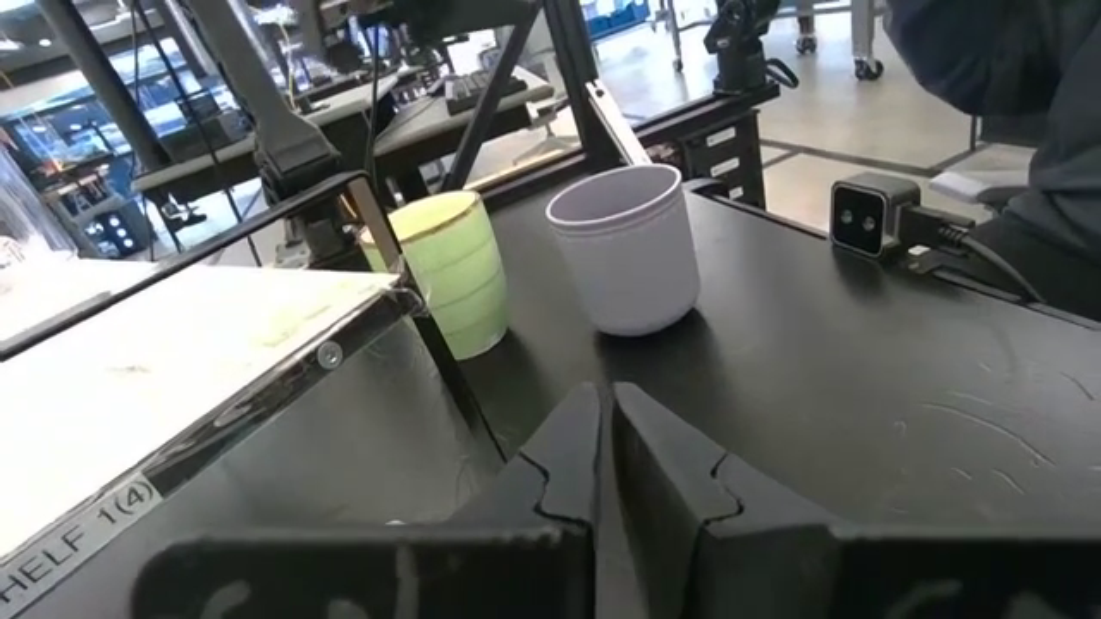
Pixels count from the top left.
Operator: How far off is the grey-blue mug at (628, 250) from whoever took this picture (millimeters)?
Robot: Around 324 millimeters.
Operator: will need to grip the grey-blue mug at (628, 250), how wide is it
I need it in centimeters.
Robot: Approximately 7.9 centimeters.
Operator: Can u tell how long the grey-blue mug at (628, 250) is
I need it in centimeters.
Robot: About 11.4 centimeters, I think.
